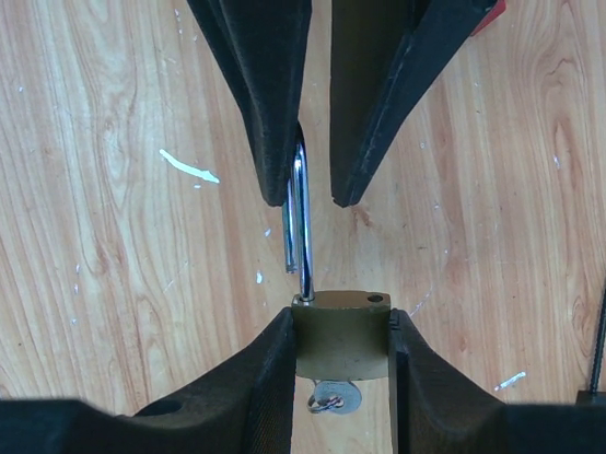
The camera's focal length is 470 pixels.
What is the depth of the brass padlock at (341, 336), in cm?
14.1
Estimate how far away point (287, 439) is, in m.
0.13
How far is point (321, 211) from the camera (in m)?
0.28
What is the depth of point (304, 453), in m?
0.29
